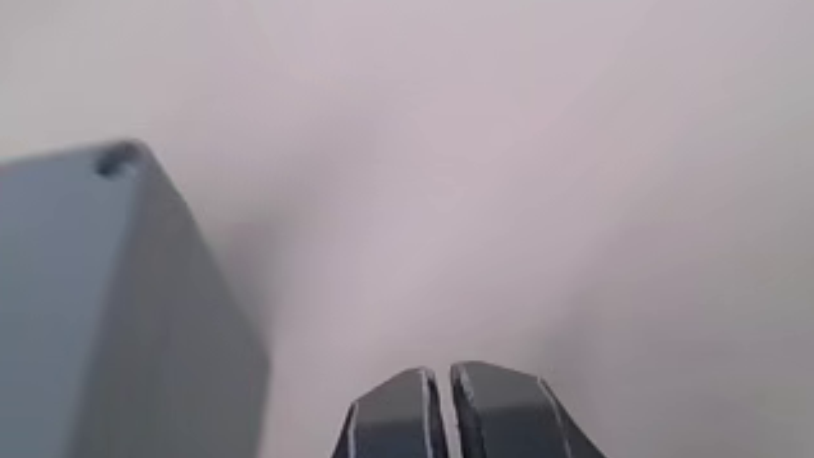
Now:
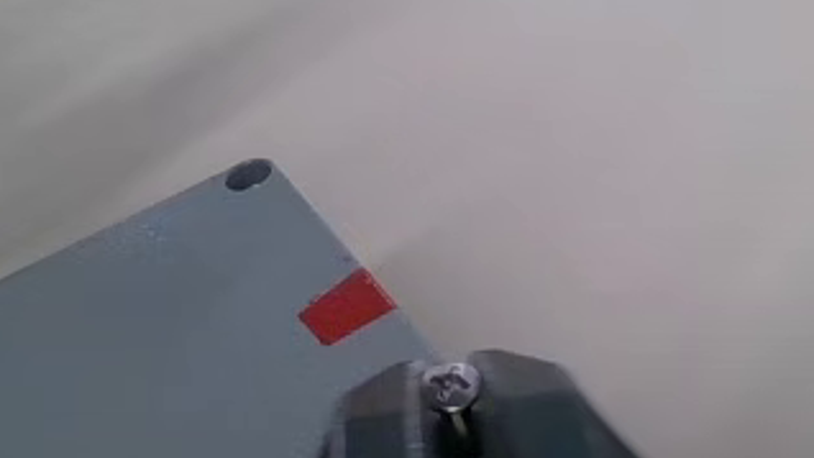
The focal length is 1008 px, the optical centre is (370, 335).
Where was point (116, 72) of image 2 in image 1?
out of view
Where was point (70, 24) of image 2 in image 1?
out of view
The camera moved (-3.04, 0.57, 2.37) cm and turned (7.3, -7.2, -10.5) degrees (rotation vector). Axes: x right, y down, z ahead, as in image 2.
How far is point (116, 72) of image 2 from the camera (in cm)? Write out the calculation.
Match in image 1: out of view, so can't triangulate
Estimated depth: about 30.2 cm
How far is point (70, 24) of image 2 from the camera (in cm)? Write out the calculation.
Match in image 1: out of view, so can't triangulate
Estimated depth: about 33.5 cm
